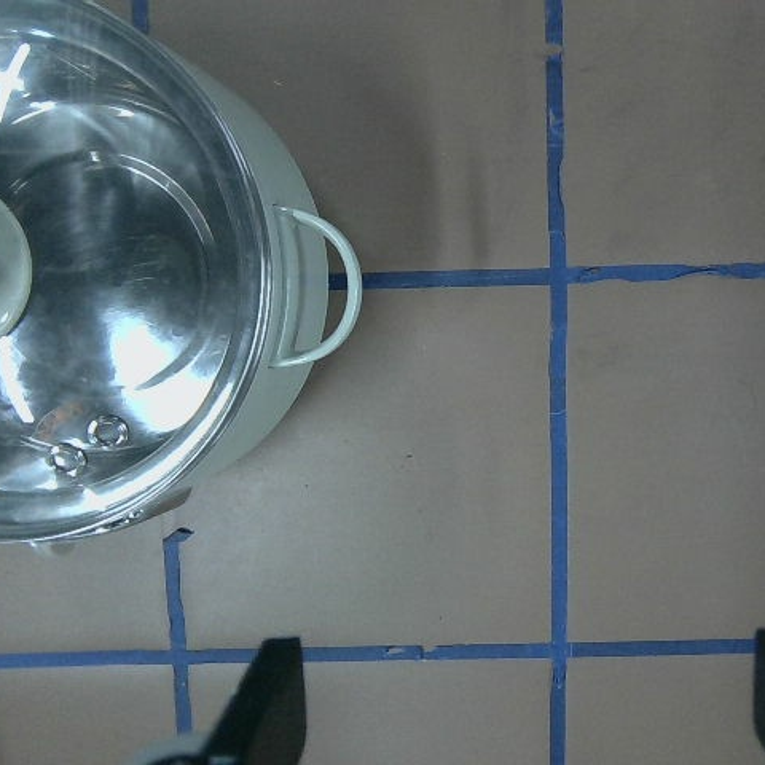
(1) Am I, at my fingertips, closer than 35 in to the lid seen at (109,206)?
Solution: Yes.
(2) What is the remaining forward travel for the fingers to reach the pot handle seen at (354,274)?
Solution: About 7.2 in.
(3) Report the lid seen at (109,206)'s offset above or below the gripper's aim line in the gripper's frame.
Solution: 5.0 in up.
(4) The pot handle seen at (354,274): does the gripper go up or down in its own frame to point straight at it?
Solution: Up.
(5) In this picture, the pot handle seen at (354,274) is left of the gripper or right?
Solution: Left.
